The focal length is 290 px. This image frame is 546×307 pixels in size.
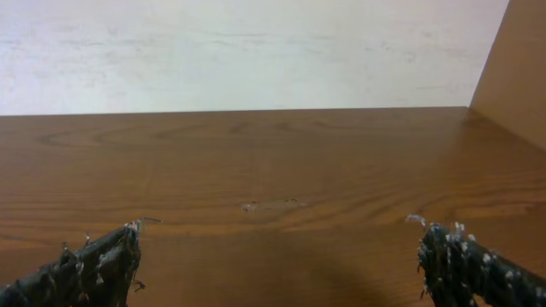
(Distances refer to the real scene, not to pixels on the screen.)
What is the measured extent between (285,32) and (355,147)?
262mm

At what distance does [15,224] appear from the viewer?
12.93 inches

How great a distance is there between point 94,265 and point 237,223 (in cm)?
27.7

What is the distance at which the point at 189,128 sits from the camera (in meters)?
0.55

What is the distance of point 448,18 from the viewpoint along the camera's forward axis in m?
0.58

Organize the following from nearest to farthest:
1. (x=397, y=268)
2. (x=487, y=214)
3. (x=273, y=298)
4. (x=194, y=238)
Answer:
(x=273, y=298), (x=397, y=268), (x=194, y=238), (x=487, y=214)

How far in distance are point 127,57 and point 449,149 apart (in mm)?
623

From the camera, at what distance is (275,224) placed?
338 mm

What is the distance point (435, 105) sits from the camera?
0.68 m

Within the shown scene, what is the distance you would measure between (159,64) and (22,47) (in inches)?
9.52

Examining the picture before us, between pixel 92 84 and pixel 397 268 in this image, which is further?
pixel 92 84

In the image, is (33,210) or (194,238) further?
(33,210)

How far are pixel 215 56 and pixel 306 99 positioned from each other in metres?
0.21

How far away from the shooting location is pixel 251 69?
1.920ft

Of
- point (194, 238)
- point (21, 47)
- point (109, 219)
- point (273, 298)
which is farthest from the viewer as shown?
point (21, 47)

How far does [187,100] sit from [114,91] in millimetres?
143

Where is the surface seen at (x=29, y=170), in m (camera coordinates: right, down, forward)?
(-0.362, 0.025, 0.420)

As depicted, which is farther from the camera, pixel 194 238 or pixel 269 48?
pixel 269 48

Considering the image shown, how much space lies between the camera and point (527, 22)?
0.54 metres

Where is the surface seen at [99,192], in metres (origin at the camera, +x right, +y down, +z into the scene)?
(-0.234, 0.052, 0.382)

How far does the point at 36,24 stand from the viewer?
1.648ft

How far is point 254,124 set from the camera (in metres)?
0.57

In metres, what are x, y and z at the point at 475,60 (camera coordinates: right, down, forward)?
(0.453, -0.209, 0.633)
